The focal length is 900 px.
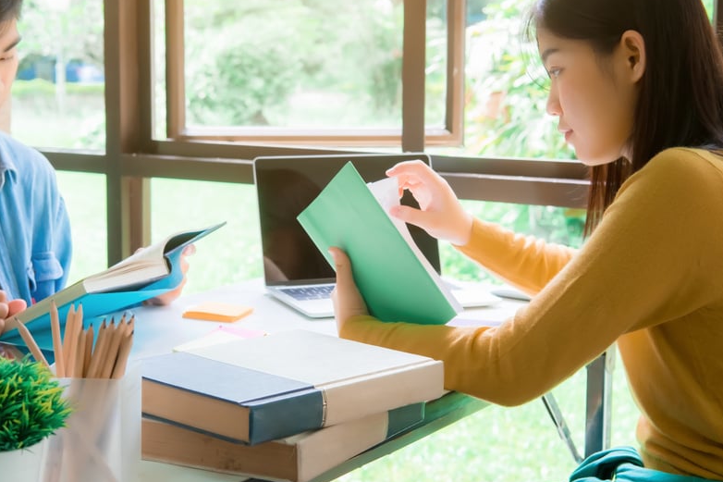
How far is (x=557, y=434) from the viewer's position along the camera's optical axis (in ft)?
10.2

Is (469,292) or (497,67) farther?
(497,67)

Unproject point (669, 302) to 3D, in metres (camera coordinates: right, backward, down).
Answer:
(0.36, -1.08, 0.07)

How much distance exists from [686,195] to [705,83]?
0.75ft

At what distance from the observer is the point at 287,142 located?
269 centimetres

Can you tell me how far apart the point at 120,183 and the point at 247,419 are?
197 centimetres

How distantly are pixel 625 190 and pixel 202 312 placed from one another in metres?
0.80

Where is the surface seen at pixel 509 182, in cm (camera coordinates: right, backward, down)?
(35, -216, -14)

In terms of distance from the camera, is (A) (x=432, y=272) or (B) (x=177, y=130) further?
(B) (x=177, y=130)

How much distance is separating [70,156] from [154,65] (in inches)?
15.2

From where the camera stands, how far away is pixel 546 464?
3.19m

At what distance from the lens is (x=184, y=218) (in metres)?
3.33

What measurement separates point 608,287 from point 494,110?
6.03 ft

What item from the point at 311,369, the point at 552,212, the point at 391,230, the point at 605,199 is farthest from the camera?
the point at 552,212

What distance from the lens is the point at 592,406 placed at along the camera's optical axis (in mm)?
2131

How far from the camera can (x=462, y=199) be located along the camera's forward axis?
2.23 meters

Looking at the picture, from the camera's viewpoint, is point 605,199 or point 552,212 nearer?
point 605,199

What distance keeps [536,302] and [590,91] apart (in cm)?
34

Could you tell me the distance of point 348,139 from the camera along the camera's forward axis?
103 inches

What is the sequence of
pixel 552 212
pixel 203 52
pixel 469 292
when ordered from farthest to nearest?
1. pixel 203 52
2. pixel 552 212
3. pixel 469 292

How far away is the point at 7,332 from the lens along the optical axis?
1306mm

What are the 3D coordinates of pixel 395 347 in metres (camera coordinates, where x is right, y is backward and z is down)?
(0.04, -1.17, 0.14)

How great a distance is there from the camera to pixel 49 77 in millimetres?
3476
